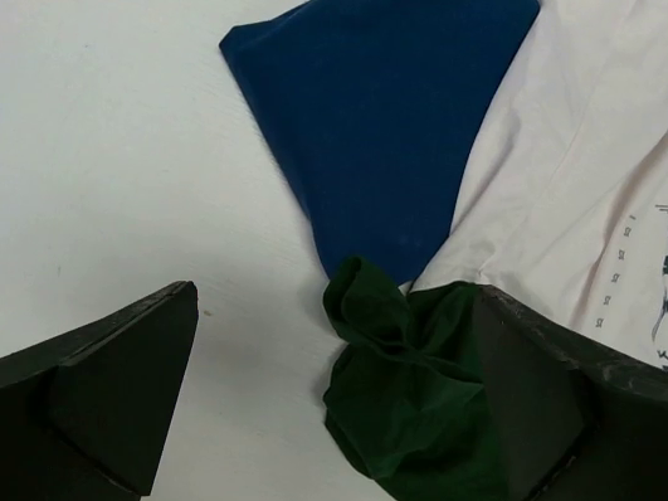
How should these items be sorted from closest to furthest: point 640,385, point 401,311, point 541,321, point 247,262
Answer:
point 640,385, point 541,321, point 401,311, point 247,262

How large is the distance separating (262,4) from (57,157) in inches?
7.46

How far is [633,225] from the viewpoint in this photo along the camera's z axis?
383 mm

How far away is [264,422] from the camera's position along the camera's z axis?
39.2 cm

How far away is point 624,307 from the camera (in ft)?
1.22

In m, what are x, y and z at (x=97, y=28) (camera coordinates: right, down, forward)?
(-0.173, -0.162, 0.360)

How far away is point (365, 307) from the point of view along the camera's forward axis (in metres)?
0.33

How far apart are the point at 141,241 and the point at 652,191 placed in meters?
0.40

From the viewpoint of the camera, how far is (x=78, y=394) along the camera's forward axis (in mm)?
90

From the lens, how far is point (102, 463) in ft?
0.32

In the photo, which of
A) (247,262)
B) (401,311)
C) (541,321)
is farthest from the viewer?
(247,262)

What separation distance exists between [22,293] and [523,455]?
386 mm

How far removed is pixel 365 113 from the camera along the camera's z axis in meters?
0.35

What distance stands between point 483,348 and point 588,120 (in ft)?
1.03

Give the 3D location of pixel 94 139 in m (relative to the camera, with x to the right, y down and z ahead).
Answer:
(-0.177, -0.082, 0.367)

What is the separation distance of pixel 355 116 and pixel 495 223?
13.0cm

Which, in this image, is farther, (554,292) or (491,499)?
(491,499)

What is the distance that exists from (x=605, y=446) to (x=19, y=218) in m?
0.41

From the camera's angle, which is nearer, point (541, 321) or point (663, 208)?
point (541, 321)

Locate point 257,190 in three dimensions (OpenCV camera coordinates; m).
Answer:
(-0.058, -0.045, 0.376)

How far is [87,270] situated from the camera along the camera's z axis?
1.234 ft

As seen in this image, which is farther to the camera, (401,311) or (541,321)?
(401,311)

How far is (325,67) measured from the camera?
347mm
